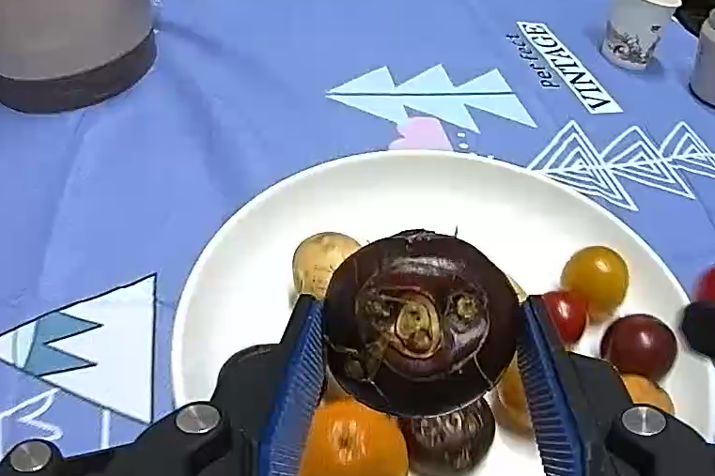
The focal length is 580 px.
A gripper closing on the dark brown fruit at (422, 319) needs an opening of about 0.039 meters.
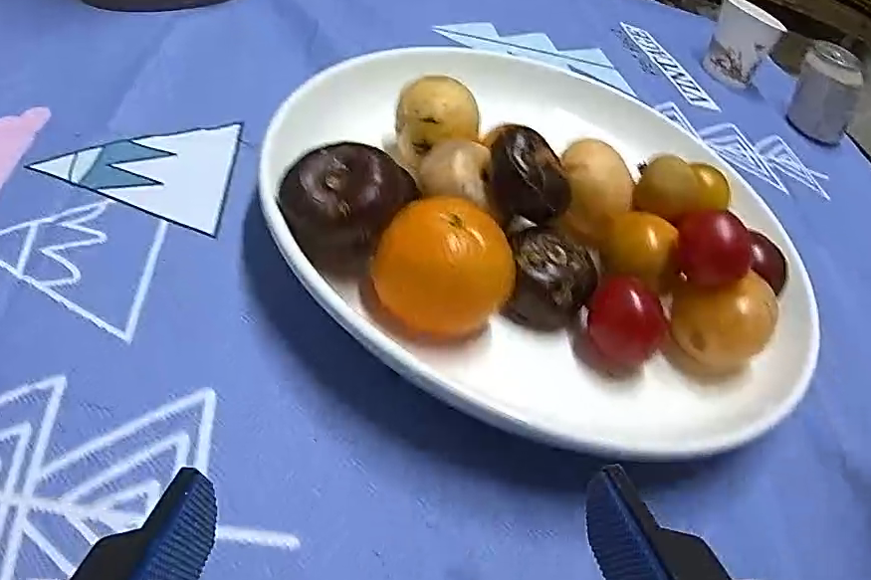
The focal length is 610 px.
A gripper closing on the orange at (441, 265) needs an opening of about 0.046 meters.
